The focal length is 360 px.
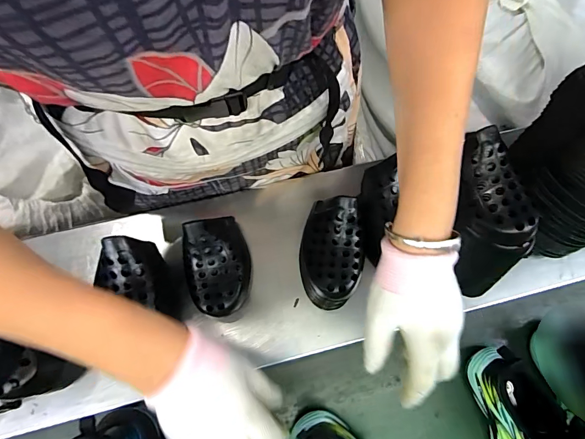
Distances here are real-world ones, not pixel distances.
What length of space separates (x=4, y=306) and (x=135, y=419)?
27.2 cm

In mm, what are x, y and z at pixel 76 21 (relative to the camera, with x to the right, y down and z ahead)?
(-91, -83, 176)

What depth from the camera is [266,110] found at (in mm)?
363

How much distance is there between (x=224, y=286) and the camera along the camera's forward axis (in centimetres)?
44.3

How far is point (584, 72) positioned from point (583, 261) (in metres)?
0.256

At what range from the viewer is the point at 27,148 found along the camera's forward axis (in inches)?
27.93

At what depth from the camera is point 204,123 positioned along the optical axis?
34.5 centimetres

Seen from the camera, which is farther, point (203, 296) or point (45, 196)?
point (45, 196)

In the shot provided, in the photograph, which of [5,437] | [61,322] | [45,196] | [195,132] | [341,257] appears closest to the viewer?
[61,322]

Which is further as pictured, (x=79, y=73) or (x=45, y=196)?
(x=45, y=196)

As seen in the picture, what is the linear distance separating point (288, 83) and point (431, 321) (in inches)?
9.91

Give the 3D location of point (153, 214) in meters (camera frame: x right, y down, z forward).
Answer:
(-0.182, -0.004, 0.513)

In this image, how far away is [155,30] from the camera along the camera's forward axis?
0.203 m

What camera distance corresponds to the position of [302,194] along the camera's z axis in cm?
57.7

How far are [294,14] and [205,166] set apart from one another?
194mm

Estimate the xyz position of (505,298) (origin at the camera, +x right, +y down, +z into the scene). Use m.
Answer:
(0.279, 0.103, 0.441)

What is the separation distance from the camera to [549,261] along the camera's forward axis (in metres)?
0.472

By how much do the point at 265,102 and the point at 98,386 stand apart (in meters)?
0.386

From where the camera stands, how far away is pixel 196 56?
23.5 cm

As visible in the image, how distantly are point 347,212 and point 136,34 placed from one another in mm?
272

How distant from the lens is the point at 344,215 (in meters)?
0.418

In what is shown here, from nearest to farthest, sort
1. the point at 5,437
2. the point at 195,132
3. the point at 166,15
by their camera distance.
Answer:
1. the point at 166,15
2. the point at 195,132
3. the point at 5,437

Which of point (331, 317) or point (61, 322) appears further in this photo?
point (331, 317)
